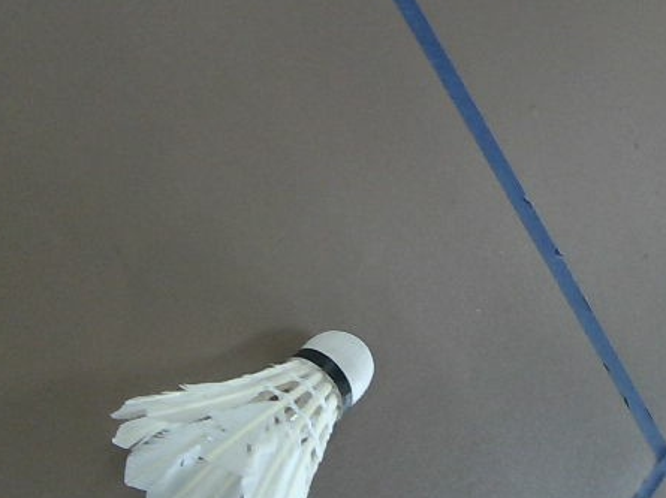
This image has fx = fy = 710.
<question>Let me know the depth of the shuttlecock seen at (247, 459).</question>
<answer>19.7 centimeters</answer>
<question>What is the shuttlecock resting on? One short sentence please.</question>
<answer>The shuttlecock is resting on a plain grey-brown surface.</answer>
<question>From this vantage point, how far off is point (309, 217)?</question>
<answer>26.5 centimeters</answer>
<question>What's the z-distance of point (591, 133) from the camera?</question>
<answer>34.0 centimeters</answer>
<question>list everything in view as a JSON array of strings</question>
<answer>["shuttlecock", "blue line", "grey-brown surface"]</answer>
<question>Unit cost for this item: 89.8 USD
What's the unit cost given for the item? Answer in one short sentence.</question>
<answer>The unit cost is 89.8 USD.</answer>
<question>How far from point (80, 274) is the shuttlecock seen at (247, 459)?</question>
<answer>8.2 centimeters</answer>
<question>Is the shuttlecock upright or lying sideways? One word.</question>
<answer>Sideways</answer>
